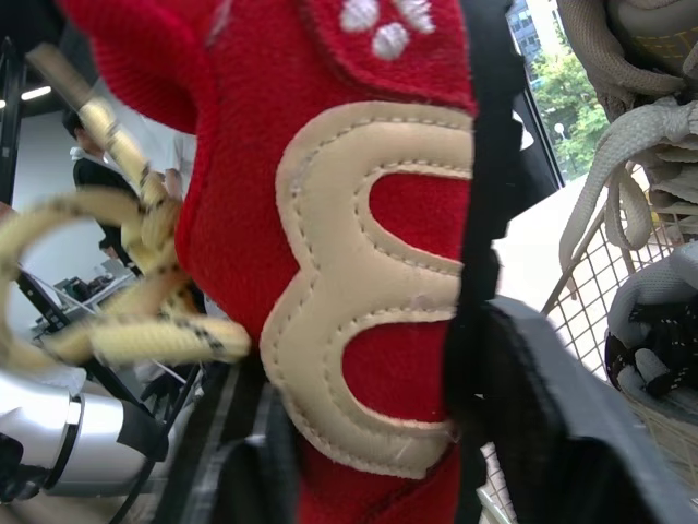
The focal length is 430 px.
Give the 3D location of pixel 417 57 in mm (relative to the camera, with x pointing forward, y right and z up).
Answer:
(69, 11, 34)

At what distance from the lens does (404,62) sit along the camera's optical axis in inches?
2.70

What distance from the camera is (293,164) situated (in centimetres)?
6.7

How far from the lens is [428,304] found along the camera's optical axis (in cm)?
7.5

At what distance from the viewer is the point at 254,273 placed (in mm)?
71

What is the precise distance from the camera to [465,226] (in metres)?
0.075

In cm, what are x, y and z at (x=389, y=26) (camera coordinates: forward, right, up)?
(6.8, 0.7, 3.8)

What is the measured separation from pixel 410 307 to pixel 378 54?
4.2 cm

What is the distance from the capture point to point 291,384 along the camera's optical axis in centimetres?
7.1

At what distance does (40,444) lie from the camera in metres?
0.269

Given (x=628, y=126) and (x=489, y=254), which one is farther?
(x=628, y=126)

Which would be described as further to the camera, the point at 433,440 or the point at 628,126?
the point at 628,126

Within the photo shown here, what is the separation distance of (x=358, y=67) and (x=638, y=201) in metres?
0.172

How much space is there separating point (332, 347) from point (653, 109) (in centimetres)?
15.3

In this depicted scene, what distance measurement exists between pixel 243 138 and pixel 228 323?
0.032 meters

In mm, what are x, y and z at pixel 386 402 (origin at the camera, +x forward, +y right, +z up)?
(78, 7, -25)

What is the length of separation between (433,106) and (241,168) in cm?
3.3

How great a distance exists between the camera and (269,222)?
0.227ft

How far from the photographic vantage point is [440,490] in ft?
0.277

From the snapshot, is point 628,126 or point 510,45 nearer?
point 510,45

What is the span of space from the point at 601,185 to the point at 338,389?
156 mm
